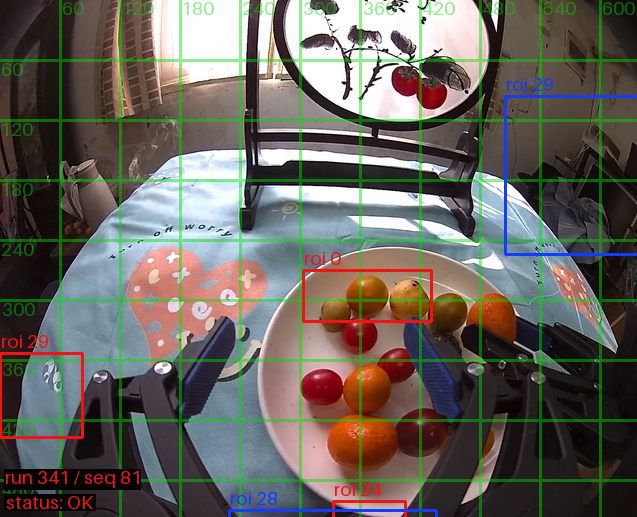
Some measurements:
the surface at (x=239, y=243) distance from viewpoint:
28.5 cm
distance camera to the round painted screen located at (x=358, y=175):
35.3 cm
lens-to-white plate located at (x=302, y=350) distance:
19.2 cm
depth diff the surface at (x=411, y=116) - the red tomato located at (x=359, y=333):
9.6 cm
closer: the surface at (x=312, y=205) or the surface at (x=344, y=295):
the surface at (x=344, y=295)
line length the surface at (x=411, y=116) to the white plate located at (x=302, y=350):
31.6 cm
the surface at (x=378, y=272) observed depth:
25.0 cm
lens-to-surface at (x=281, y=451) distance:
11.2 cm
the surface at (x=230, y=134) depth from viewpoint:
85.8 cm
